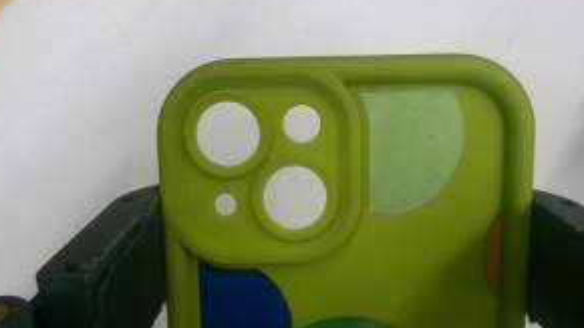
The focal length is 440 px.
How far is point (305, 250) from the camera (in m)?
0.079
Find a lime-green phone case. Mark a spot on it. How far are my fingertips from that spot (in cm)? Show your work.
Where the fingertips would meet: at (339, 212), depth ≈ 11.4 cm
Lime-green phone case: at (345, 161), depth ≈ 7.8 cm
Ahead = object depth - fingertip depth = 7.8 - 11.4 = -3.6 cm
Right of the fingertips ≈ -0.2 cm
Down from the fingertips ≈ -1.1 cm
Straight-line distance = √(ahead² + right² + down²) = √((-3.6)² + (-0.2)² + (-1.1)²) = 3.8 cm
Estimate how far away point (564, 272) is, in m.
0.074
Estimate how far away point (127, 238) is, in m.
0.071
